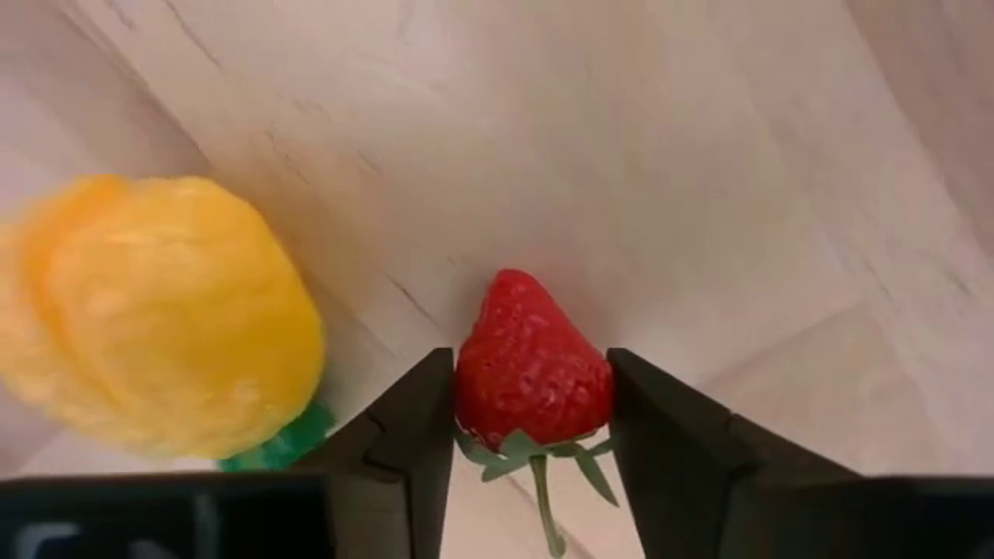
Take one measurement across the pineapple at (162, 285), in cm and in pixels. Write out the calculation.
Real size ~ 4.9 cm
Opposite edges: (162, 179), (162, 454)
Apparent size = 454 - 179 = 275 px
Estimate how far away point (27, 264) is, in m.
0.074
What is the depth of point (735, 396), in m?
0.120
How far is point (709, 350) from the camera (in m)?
0.115
